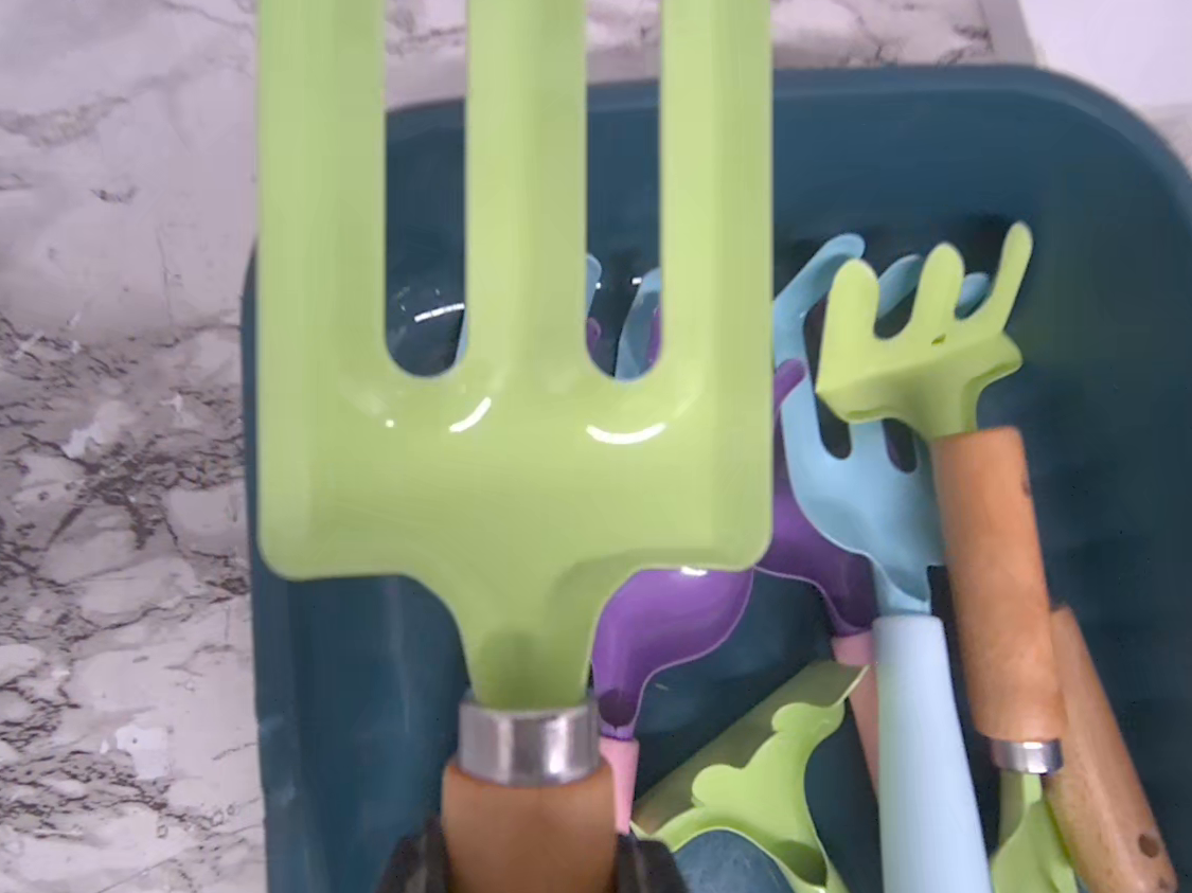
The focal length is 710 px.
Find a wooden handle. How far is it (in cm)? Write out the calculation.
Pixel: (1097, 799)
Edge pixels: (1047, 780), (1127, 749)
Size in the image = √((1127 − 1047)² + (780 − 749)²) = 86 px
Physical size ≈ 2.5 cm
Depth = focal length × physical size ÷ size in the image = 710 × 2.5 ÷ 86 = 20.6 cm
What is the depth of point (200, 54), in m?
0.245
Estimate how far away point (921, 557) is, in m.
0.214
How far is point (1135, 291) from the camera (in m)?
0.201
